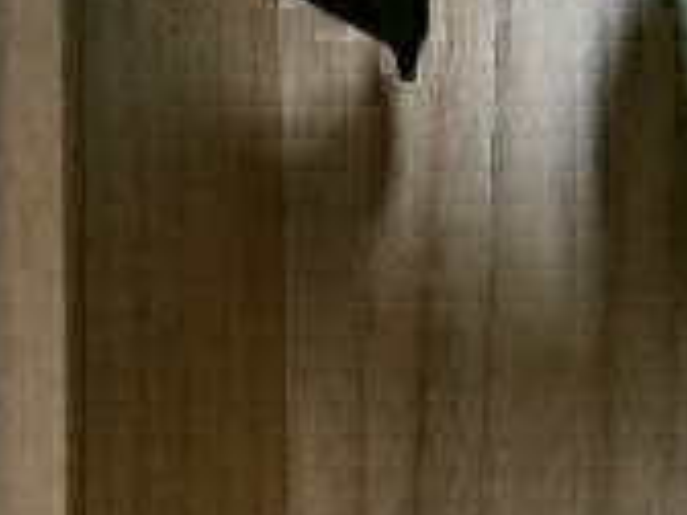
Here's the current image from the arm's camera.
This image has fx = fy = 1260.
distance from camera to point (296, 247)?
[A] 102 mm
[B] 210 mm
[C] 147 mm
[B] 210 mm
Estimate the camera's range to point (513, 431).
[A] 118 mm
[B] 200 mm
[B] 200 mm
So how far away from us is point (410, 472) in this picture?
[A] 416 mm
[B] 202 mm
[B] 202 mm
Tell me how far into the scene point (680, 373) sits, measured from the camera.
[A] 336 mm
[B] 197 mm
[B] 197 mm
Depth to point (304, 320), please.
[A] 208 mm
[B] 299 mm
[A] 208 mm
